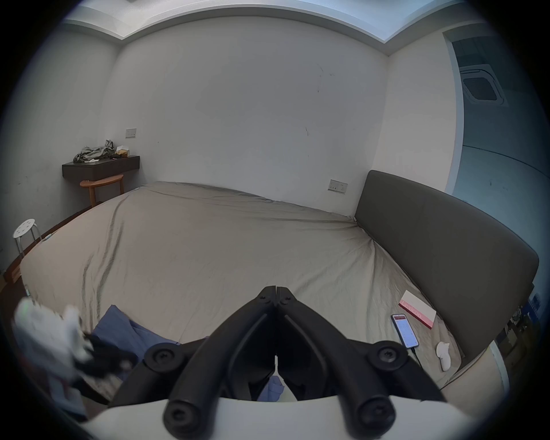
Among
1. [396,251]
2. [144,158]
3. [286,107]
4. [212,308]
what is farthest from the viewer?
[144,158]

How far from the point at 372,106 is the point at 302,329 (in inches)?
68.88

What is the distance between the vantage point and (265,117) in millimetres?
1171

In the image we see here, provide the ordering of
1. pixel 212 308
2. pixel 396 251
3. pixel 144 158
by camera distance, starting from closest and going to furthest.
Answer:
pixel 212 308
pixel 396 251
pixel 144 158

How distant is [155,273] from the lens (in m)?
0.432

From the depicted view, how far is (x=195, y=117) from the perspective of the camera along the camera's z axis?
44.85 inches

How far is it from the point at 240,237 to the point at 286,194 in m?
0.783

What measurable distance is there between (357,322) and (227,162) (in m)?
1.401

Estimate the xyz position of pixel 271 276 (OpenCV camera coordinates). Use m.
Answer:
(-0.013, 0.205, 0.570)

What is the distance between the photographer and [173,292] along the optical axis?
1.303 ft

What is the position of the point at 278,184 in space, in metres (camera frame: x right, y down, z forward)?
(0.033, -0.318, 1.399)

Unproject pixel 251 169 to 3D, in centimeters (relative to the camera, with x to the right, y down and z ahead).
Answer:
(-20.4, -43.8, 134.6)

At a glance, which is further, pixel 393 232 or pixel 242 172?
pixel 242 172

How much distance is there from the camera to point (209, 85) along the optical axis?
40.43 inches

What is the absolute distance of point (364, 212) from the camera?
4.238 feet

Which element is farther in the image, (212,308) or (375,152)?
(375,152)

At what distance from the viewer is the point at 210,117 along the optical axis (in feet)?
3.777

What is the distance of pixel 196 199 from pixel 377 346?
123.7 cm

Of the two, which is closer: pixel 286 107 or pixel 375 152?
pixel 286 107

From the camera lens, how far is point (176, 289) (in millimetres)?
410

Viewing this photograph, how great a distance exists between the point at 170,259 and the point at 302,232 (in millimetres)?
716

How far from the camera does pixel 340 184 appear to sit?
139.4cm

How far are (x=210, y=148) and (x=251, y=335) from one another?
1487 millimetres
